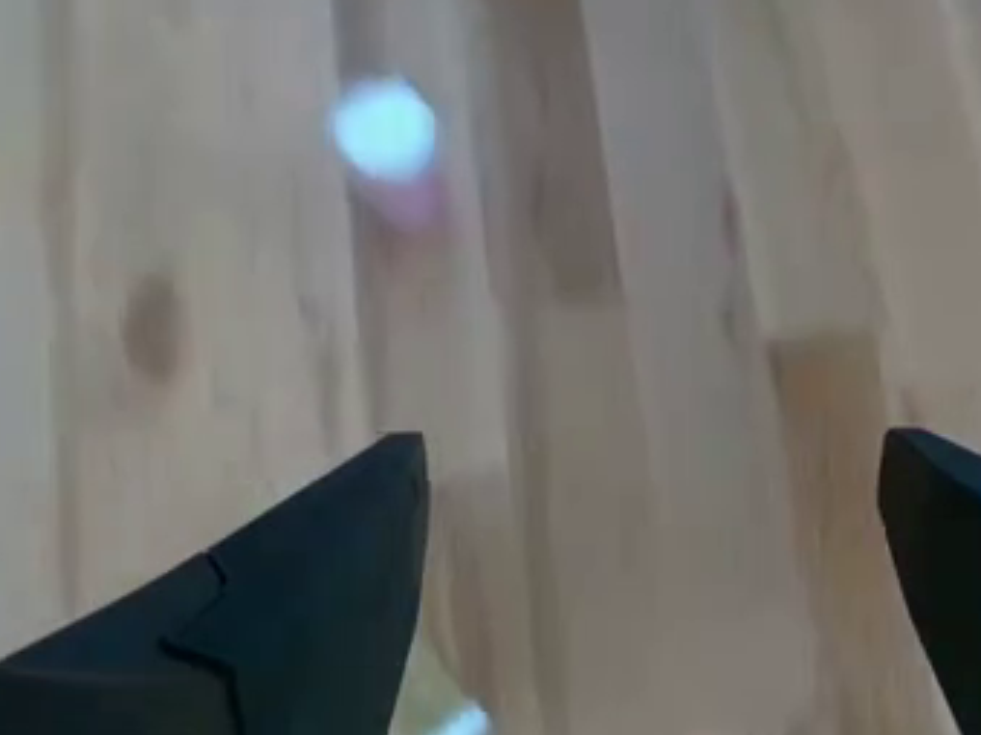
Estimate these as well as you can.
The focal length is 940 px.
is the white cap near (383, 122) left of the jaws
Answer: yes
What forward distance along the tool axis separates the fingertips from the white cap near (383, 122)? Reply in plain English.
Answer: The fingertips would come level with the white cap near (383, 122) after a forward move of 16.2 centimeters.
